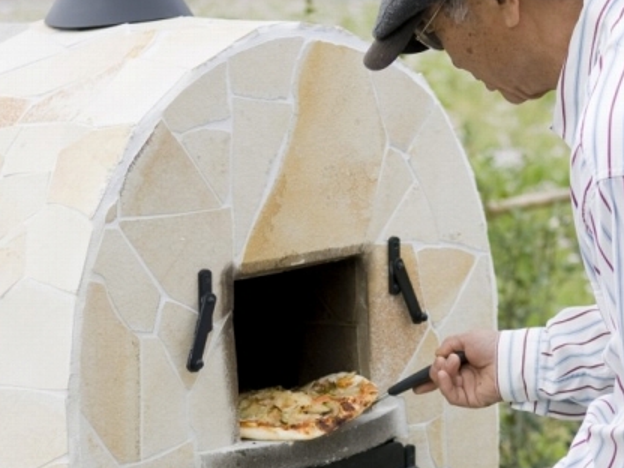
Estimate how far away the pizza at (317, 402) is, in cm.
304.3
